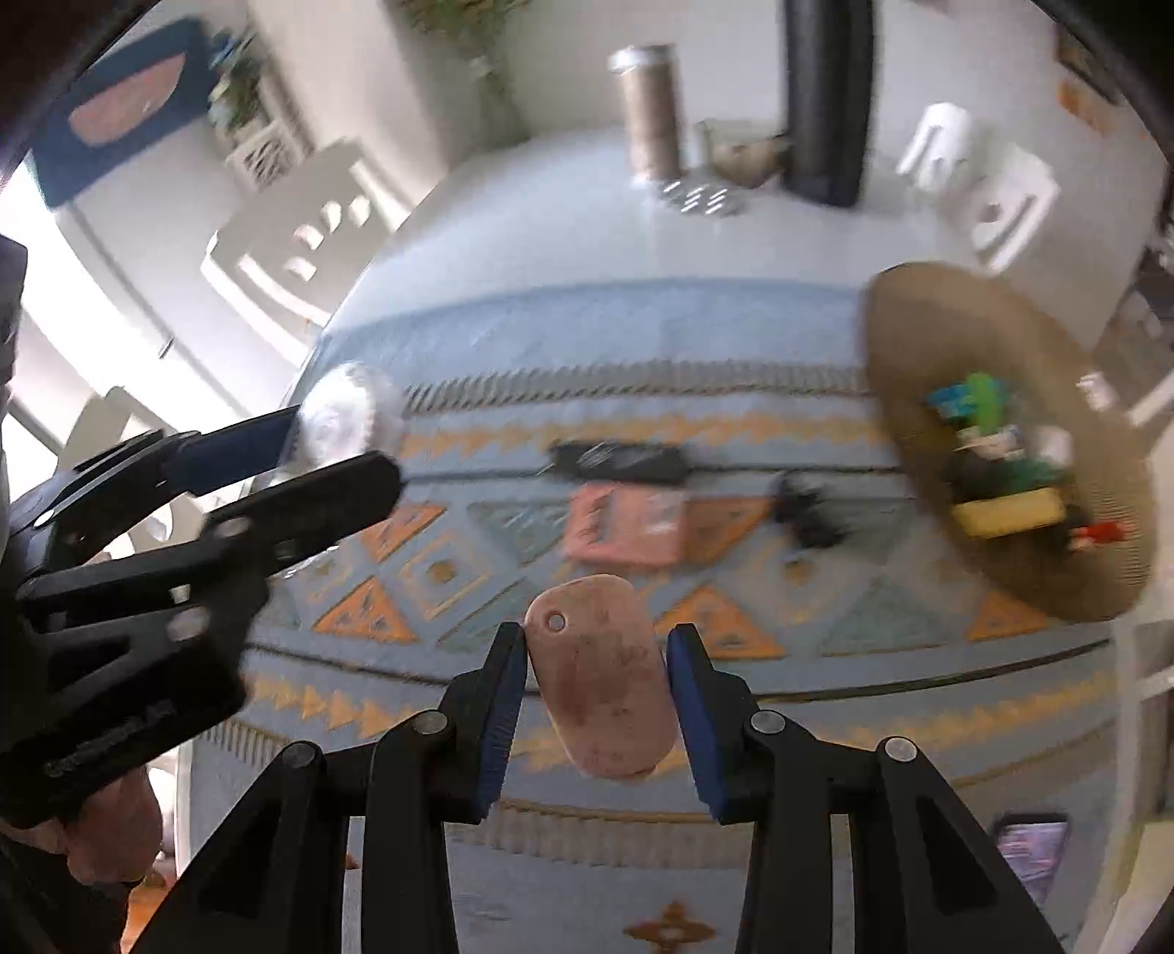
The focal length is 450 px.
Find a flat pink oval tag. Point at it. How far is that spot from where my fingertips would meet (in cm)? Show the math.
Where the fingertips would meet: at (596, 645), depth ≈ 12.9 cm
Flat pink oval tag: at (603, 682), depth ≈ 11.1 cm
Ahead = object depth − fingertip depth = 11.1 − 12.9 = -1.8 cm
Right of the fingertips ≈ 0.2 cm
Down from the fingertips ≈ 0.5 cm
Straight-line distance = √(ahead² + right² + down²) = √((-1.8)² + 0.2² + 0.5²) = 1.9 cm
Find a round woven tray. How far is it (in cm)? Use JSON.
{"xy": [917, 329], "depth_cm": 23.8}
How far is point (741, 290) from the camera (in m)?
0.32
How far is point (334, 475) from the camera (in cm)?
9.2
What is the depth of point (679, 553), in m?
0.21
